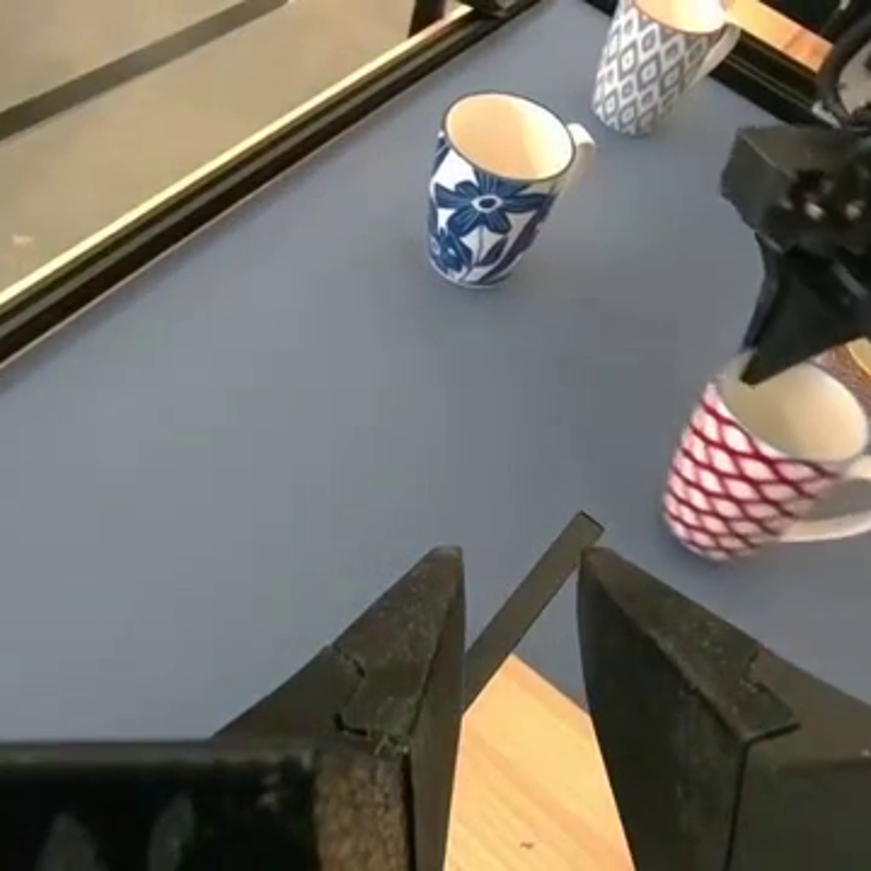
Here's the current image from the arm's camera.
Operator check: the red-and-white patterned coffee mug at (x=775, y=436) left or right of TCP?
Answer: right
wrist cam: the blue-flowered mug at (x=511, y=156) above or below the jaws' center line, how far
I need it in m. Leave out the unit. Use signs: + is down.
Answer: -0.057
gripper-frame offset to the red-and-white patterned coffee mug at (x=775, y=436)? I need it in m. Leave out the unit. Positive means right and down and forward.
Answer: 0.164, 0.086, 0.304
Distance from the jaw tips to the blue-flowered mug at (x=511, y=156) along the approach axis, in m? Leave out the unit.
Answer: 0.445
